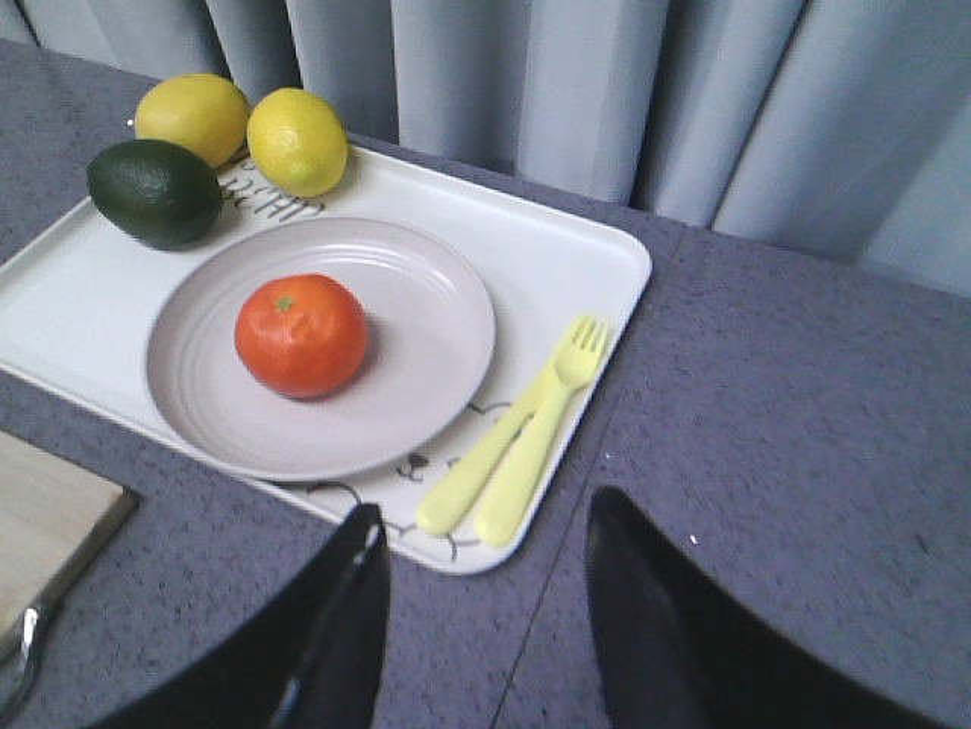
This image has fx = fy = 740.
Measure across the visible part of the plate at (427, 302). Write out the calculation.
Real size ≈ 20.5 cm
Edges: (155, 403), (486, 293)
Size in the image = √((486 − 155)² + (403 − 293)²) = 349 px
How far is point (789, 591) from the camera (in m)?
0.36
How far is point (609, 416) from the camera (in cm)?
43.1
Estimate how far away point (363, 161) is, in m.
0.57
